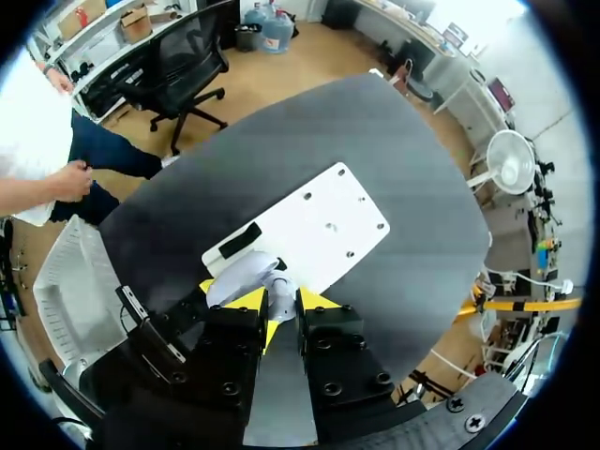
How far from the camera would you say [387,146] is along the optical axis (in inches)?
15.28

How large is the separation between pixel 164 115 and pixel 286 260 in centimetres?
95.1

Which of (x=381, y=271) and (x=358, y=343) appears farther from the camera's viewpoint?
(x=381, y=271)

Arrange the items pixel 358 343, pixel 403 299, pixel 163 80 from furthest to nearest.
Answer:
pixel 163 80
pixel 403 299
pixel 358 343

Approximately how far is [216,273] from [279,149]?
0.792 feet

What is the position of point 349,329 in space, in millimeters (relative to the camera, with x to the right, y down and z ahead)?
(26, 48, 74)

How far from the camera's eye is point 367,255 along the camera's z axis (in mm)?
329

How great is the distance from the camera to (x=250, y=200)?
12.76 inches

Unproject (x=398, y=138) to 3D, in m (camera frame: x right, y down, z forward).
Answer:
(0.266, -0.196, 0.401)

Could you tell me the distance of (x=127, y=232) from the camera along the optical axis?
0.925 feet

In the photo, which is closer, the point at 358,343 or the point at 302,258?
the point at 358,343

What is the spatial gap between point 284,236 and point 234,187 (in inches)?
4.66

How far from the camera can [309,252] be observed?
312mm

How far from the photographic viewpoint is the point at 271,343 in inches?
10.98

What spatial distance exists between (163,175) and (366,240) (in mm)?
388

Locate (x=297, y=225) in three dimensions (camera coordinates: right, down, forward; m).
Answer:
(0.014, 0.011, 0.319)

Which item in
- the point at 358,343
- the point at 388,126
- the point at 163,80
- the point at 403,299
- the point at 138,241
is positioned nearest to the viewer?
the point at 358,343

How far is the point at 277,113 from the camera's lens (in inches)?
14.46

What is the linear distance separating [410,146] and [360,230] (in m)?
0.273

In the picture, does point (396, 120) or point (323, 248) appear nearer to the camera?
point (323, 248)

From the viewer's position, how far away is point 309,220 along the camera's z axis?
1.058ft

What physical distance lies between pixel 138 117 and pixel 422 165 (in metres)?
1.852

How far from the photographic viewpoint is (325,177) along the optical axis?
0.342 m
